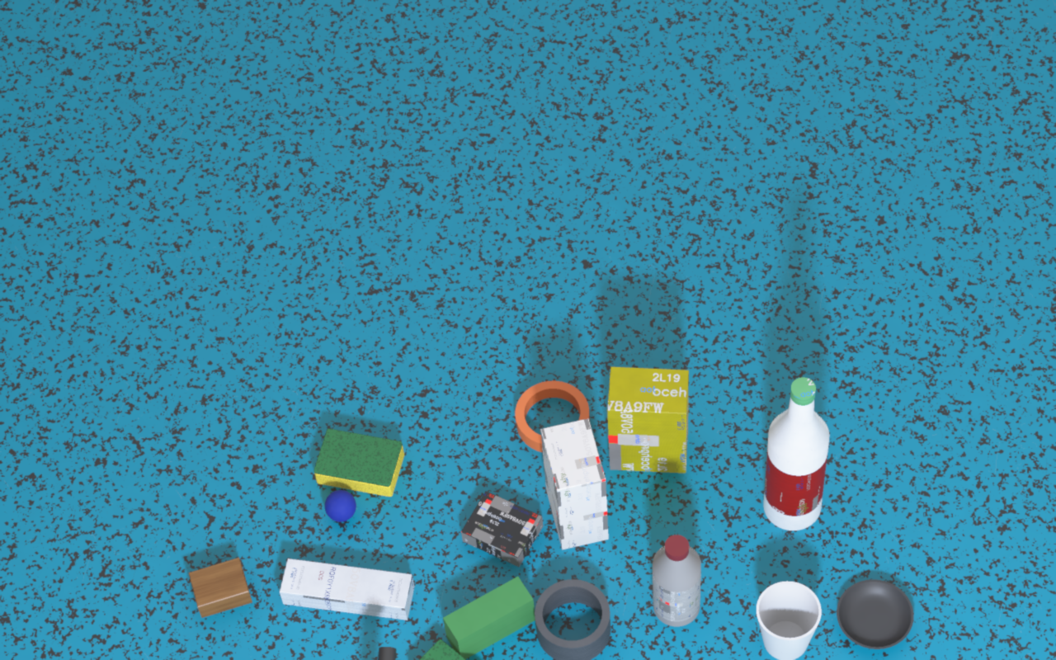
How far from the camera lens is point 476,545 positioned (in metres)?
3.048

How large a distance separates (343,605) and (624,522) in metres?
0.386

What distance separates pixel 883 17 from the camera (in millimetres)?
3497

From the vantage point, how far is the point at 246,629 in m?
3.008

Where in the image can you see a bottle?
(676, 582)

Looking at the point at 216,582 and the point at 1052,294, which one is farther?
the point at 1052,294

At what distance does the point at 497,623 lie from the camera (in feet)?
9.639

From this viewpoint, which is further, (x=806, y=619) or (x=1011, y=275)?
(x=1011, y=275)

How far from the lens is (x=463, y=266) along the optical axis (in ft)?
10.808

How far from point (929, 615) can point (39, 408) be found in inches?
48.79

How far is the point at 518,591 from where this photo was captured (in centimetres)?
294.9

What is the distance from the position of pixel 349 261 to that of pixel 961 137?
90.6cm

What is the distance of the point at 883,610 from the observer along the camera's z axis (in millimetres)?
2972

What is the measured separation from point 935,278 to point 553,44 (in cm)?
69.1

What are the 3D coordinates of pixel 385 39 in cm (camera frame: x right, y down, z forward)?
(-21.6, -44.2, 352.5)

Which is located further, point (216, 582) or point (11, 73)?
point (11, 73)

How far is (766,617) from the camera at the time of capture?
2.942 m

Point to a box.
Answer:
(648,419)

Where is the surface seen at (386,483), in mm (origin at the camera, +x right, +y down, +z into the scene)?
(-188, 204, 3073)
